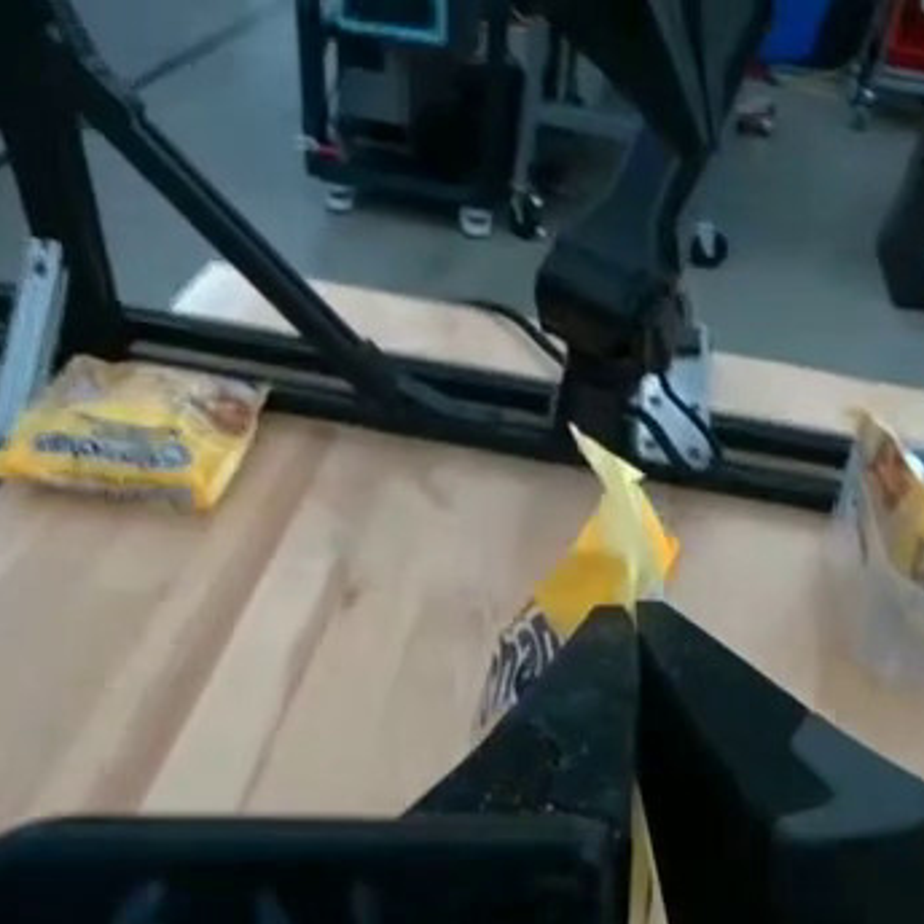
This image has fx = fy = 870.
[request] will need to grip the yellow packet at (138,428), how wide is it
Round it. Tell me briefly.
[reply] Side to side, the width of the yellow packet at (138,428) is about 6 in.
